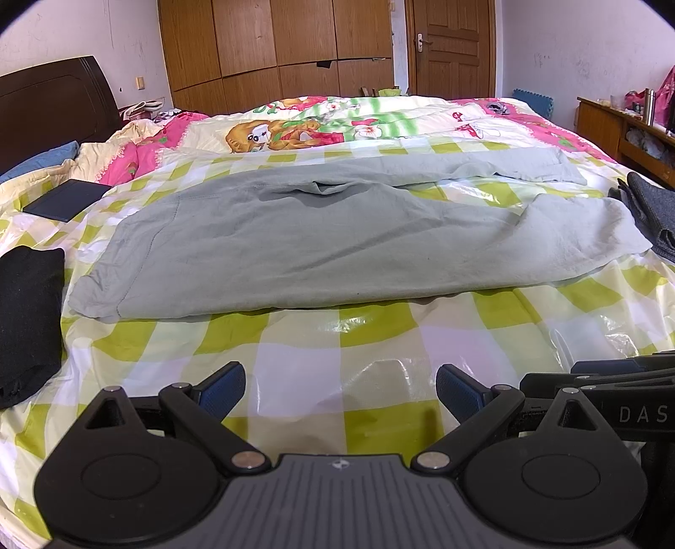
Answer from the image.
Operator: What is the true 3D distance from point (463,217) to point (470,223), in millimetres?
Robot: Roughly 13 millimetres.
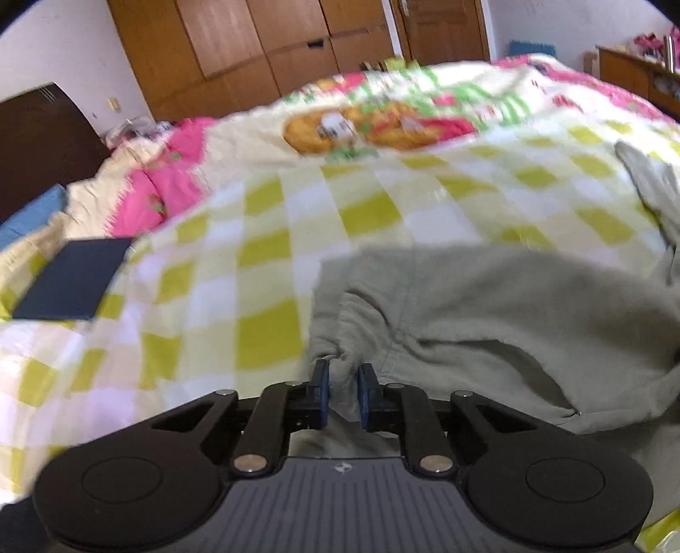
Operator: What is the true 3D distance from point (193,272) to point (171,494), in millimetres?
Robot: Roughly 306 millimetres.
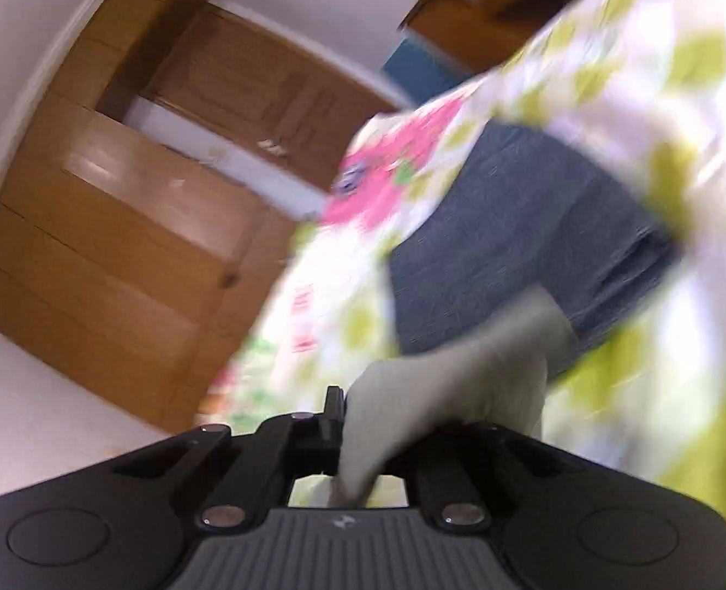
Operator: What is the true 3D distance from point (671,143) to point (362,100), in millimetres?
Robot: Roughly 2933 millimetres.
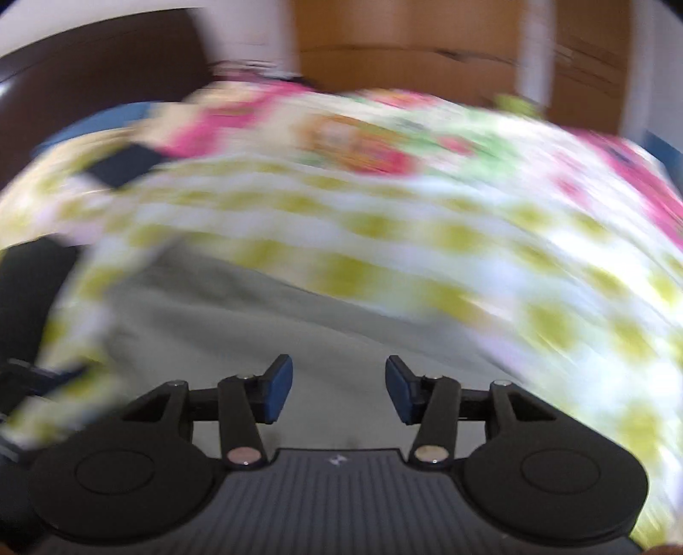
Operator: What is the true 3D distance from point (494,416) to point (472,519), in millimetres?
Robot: Roughly 37 millimetres.
